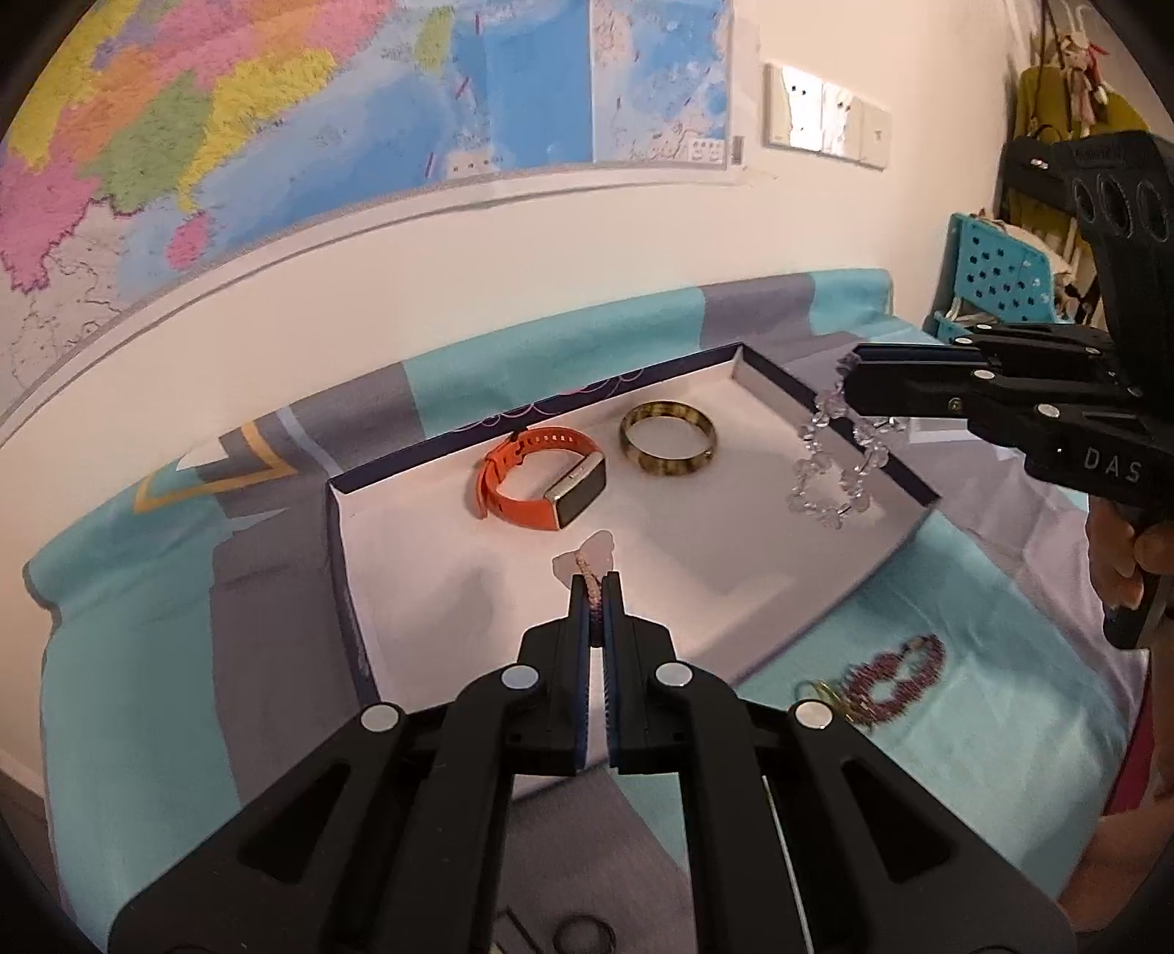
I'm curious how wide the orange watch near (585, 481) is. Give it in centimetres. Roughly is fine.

7 centimetres wide.

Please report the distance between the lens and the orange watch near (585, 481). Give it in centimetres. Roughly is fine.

Somewhere near 23 centimetres.

